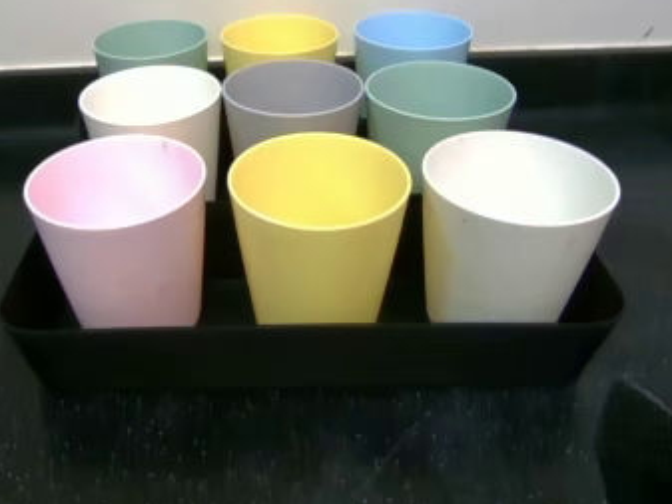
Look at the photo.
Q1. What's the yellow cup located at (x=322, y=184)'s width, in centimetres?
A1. Around 6.4 centimetres.

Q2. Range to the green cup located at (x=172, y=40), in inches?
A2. Around 19.2 inches.

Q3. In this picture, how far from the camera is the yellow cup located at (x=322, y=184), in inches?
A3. Around 11.9 inches.

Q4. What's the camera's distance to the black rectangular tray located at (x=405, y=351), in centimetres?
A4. Around 27.2 centimetres.

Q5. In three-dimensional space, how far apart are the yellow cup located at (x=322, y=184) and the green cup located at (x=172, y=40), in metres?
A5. Around 0.238 metres.

